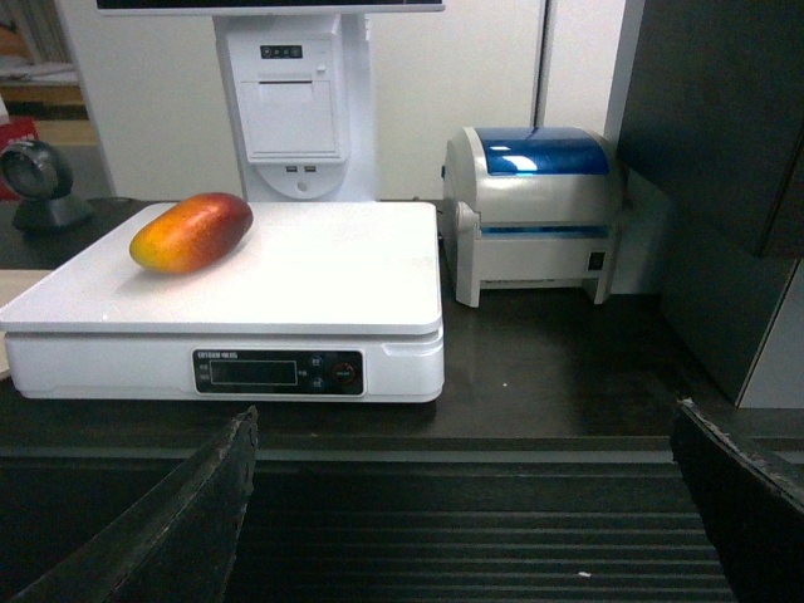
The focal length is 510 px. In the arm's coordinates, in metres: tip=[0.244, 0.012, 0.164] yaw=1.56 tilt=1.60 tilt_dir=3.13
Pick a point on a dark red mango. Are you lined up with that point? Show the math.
Dark red mango: at (190, 233)
Going straight down, the gripper lands: below the image
Offset right in the image ≈ -0.200 m
Offset up in the image ≈ 0.328 m
Image right, in the arm's axes = (cos(yaw), sin(yaw)) = (cos(1.56), sin(1.56)) = (0.011, 1.000)
Image up, in the arm's axes = (-sin(yaw), cos(yaw)) = (-1.000, 0.011)
Move = offset right * image right + offset up * image up = -0.200 * (0.011, 1.000) + 0.328 * (-1.000, 0.011) = (-0.330, -0.196) m
New position = tip + move = (0.244, 0.012) + (-0.330, -0.196) = (-0.086, -0.184) m
Length of the move = sqrt((-0.330)^2 + (-0.196)^2) = 0.384 m
Lined up (within 0.02 m)? 0.384 >= 0.02, so no
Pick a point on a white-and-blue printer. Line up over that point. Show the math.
White-and-blue printer: at (534, 206)
Going straight down, the gripper lands: below the image
Offset right in the image ≈ 0.109 m
Offset up in the image ≈ 0.425 m
Image right, in the arm's axes = (cos(yaw), sin(yaw)) = (cos(1.56), sin(1.56)) = (0.011, 1.000)
Image up, in the arm's axes = (-sin(yaw), cos(yaw)) = (-1.000, 0.011)
Move = offset right * image right + offset up * image up = 0.109 * (0.011, 1.000) + 0.425 * (-1.000, 0.011) = (-0.424, 0.114) m
New position = tip + move = (0.244, 0.012) + (-0.424, 0.114) = (-0.180, 0.126) m
Length of the move = sqrt((-0.424)^2 + 0.114^2) = 0.439 m
Lined up before moving (within 0.02 m)? 0.439 >= 0.02, so no
